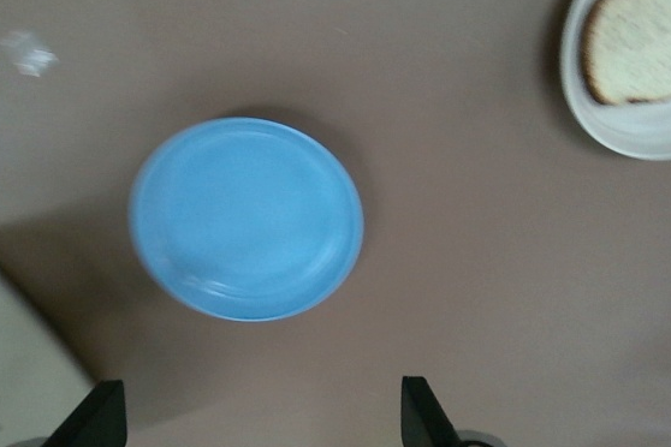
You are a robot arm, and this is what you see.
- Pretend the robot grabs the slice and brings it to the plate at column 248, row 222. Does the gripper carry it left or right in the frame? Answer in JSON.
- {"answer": "left"}
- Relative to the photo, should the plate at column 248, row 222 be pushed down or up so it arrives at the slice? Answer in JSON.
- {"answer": "up"}
